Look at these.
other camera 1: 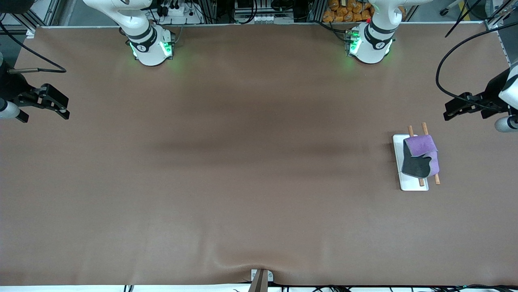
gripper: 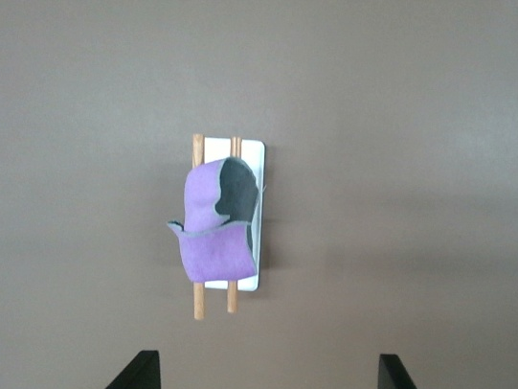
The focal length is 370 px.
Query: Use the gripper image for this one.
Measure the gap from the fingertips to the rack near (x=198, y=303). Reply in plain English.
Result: 35.4cm away.
